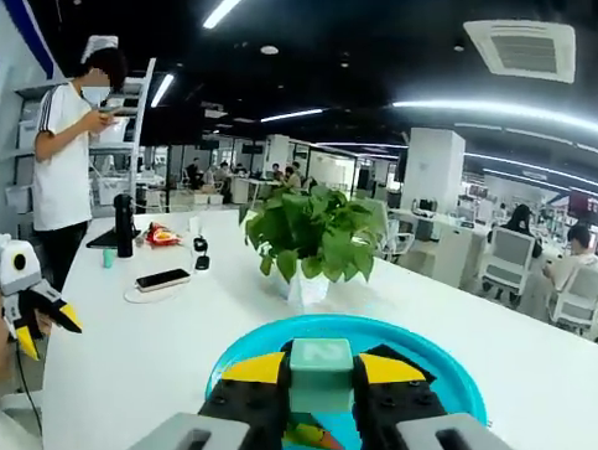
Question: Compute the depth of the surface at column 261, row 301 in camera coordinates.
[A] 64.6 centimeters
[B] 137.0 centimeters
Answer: A

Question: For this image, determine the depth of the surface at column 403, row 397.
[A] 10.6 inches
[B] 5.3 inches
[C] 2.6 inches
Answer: C

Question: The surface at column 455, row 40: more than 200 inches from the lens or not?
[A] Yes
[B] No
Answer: B

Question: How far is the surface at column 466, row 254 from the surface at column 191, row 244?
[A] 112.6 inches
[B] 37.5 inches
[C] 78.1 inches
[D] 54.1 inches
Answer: A

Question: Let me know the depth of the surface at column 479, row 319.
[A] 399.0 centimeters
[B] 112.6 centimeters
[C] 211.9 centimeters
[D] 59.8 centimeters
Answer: D

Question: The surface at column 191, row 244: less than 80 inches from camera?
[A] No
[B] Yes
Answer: B

